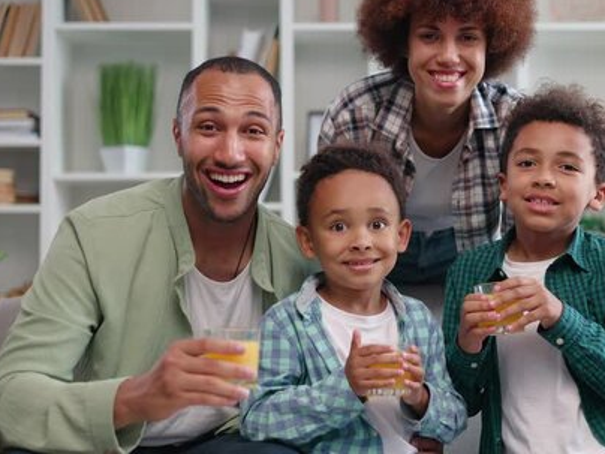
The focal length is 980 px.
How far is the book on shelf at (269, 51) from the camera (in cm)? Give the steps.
Endpoints: (277, 26), (275, 76)
Real size ~ 23.4 cm
Size in the image = sqrt((277 - 275)**2 + (76 - 26)**2) = 50 px
Depth = focal length * real size / size in the image = 980 * 23.4 / 50 = 458.6 cm
